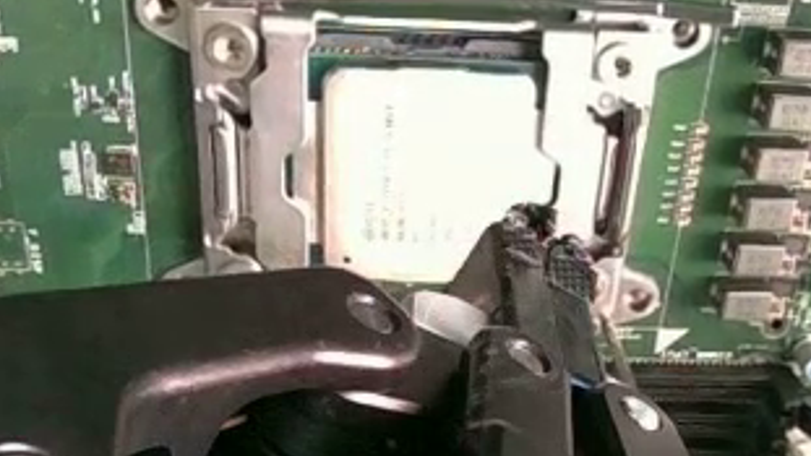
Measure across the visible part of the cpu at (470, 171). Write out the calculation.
Actual size ≈ 4.3 cm
Endpoints: (325, 175), (555, 170)
Apparent size = √((555 - 325)² + (175 - 170)²) = 230 px
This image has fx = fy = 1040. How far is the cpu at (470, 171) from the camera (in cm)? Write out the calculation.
Distance = focal length · actual size / apparent size = 1040 · 4.3 / 230 = 19.4 cm
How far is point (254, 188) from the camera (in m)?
0.193
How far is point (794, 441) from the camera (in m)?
0.223
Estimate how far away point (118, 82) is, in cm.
18.8
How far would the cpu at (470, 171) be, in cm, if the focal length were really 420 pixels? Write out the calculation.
Distance = focal length · actual size / apparent size = 420 · 4.3 / 230 = 7.9 cm
